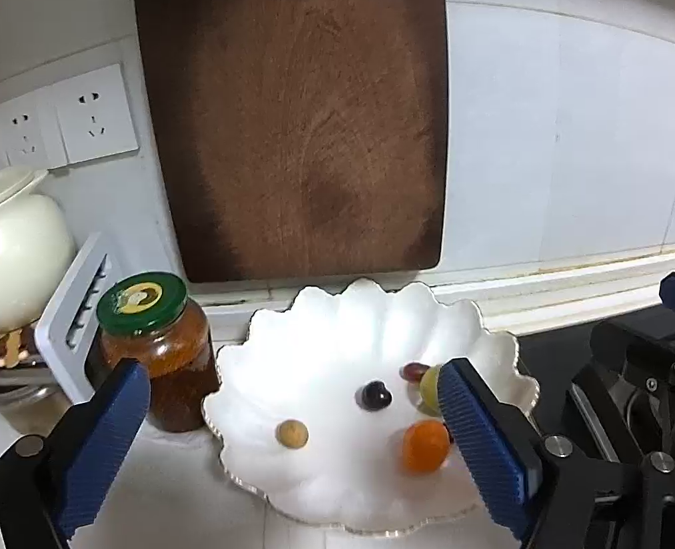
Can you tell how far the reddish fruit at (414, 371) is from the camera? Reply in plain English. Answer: In this image, the depth of the reddish fruit at (414, 371) is roughly 404 mm.
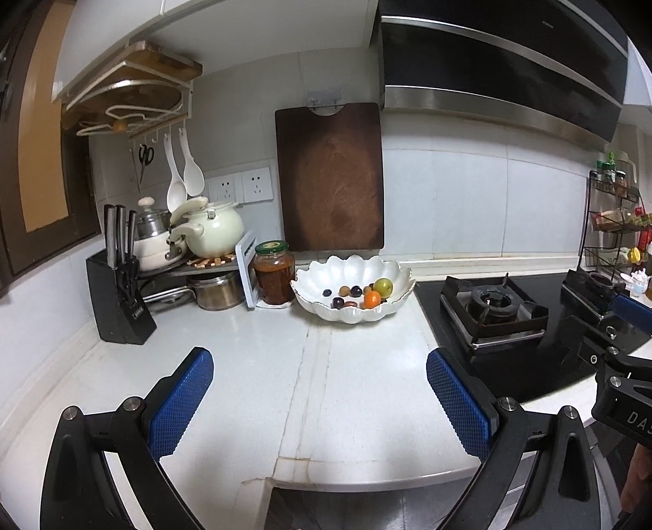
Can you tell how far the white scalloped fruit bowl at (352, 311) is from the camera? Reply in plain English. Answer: In this image, the depth of the white scalloped fruit bowl at (352, 311) is roughly 477 mm.
